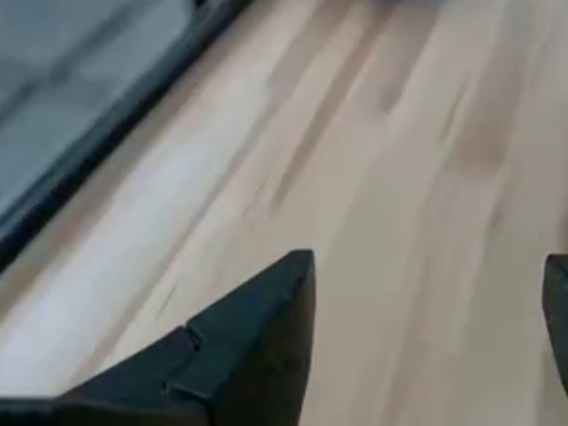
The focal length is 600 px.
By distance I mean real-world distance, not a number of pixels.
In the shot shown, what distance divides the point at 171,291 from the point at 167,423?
1.056 feet

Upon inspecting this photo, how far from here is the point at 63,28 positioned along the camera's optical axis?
242.0cm

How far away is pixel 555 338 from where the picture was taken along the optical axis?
96mm

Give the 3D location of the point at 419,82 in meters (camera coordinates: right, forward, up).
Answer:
(0.111, 0.478, 0.107)

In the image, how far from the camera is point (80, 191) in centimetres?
43.7

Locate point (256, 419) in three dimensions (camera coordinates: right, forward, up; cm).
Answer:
(-0.3, 7.4, -2.5)

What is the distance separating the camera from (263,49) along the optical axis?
1.771 ft

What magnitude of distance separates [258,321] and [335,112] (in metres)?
0.40

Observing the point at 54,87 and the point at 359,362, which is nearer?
the point at 359,362

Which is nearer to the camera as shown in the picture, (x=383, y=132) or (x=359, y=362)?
(x=359, y=362)

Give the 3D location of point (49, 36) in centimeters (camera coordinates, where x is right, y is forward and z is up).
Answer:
(-87.1, 238.5, 66.8)

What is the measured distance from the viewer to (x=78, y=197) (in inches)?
17.11

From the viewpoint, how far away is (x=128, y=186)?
43.6 cm

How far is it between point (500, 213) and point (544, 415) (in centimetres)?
13.5

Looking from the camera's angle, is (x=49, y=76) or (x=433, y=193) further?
(x=49, y=76)

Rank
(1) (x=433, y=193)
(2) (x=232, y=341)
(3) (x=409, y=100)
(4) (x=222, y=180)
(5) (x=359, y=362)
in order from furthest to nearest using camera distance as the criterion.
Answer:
(3) (x=409, y=100)
(4) (x=222, y=180)
(1) (x=433, y=193)
(5) (x=359, y=362)
(2) (x=232, y=341)

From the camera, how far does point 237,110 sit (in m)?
0.48

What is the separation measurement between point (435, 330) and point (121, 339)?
6.81 inches

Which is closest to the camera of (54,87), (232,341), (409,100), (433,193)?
(232,341)

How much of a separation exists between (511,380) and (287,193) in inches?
7.45

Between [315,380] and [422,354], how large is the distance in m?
0.06

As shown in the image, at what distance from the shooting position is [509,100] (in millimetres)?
448

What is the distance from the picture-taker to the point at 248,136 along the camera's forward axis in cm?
45.7
